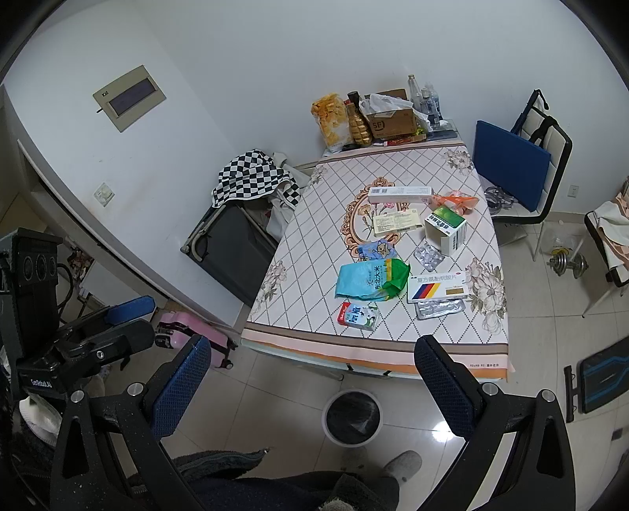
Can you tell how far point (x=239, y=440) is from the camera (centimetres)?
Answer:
Its depth is about 108.7 centimetres.
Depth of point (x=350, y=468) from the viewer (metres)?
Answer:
Roughly 0.823 metres.
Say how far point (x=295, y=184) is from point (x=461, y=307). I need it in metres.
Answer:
It comes to 1.132 metres.
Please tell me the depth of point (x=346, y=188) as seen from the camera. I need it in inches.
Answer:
Looks like 32.9 inches.
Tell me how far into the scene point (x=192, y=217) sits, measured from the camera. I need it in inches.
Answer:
I'd say 48.4 inches.
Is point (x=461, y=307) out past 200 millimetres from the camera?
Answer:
yes
